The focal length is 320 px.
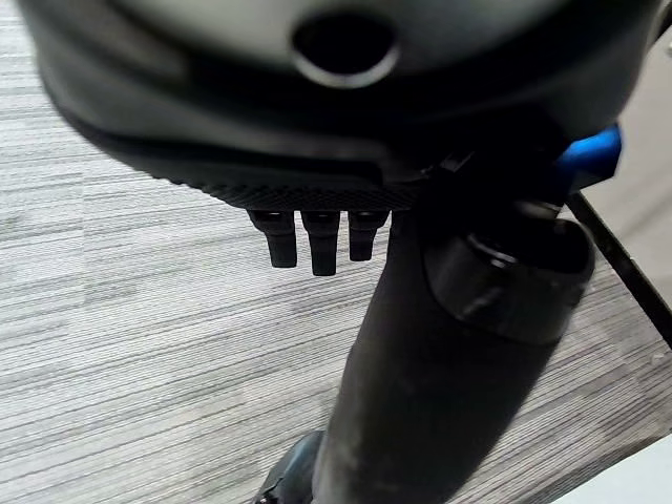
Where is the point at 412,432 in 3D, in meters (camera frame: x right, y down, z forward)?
(0.017, 0.046, 0.089)

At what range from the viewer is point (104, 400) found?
1.437 ft

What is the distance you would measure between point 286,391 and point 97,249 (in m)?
0.380

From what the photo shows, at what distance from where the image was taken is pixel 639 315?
2.328 ft

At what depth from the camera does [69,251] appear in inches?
19.98

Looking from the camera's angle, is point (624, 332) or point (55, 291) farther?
point (624, 332)

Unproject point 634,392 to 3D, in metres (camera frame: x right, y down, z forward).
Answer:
(0.564, 0.252, 0.631)

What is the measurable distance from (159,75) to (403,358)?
78 millimetres

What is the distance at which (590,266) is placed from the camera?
6.6 cm

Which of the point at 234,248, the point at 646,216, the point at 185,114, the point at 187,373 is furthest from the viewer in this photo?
the point at 646,216

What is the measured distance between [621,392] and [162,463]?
0.804 meters

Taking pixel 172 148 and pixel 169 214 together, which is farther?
pixel 169 214

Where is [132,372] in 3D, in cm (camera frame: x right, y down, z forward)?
(-31.0, 15.3, 45.9)

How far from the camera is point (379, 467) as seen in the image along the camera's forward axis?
0.098 meters

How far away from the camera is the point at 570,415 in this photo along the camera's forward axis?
587 mm

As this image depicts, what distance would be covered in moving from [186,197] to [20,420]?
0.399m

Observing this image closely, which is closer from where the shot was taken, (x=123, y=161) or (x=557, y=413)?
(x=123, y=161)

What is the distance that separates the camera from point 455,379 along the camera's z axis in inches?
3.11

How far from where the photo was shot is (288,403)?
48.3 cm

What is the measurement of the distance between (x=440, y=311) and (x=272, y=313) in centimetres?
49.5

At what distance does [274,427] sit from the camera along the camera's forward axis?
46.7 centimetres

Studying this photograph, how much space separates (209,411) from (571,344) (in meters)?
0.677

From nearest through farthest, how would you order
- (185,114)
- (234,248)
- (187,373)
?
1. (185,114)
2. (187,373)
3. (234,248)
